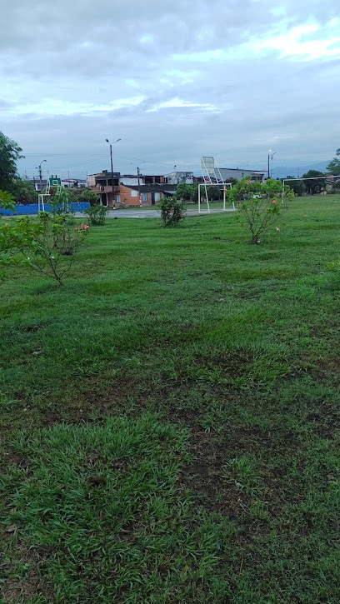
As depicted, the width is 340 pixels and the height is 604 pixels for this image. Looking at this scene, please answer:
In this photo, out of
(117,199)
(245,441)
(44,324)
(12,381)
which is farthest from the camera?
(117,199)

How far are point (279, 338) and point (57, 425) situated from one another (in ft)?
7.09

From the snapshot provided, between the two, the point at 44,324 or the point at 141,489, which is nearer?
the point at 141,489

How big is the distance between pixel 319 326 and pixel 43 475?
9.83 ft

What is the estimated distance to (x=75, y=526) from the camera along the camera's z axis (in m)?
1.84

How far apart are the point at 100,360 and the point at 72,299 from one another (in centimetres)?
218

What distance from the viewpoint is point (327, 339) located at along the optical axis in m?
3.80

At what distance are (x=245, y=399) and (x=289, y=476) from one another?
30.0 inches

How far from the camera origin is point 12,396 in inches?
116

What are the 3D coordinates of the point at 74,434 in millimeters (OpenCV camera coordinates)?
(-566, 785, 2467)

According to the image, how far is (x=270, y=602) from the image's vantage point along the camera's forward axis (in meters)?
1.52

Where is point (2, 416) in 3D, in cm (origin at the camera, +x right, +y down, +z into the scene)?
(-109, 75, 271)

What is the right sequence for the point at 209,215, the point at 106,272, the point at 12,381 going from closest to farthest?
the point at 12,381, the point at 106,272, the point at 209,215

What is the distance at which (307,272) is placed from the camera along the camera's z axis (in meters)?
6.57

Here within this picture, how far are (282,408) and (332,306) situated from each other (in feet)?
7.86

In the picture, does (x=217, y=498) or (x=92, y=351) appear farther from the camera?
(x=92, y=351)

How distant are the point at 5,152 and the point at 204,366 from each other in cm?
864

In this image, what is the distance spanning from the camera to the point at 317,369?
321cm

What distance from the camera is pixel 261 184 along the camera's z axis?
9.59 m

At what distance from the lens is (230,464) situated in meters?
2.22

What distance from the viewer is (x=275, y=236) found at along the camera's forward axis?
1066 cm

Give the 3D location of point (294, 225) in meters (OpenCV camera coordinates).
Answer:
(3.90, -2.40, 13.04)
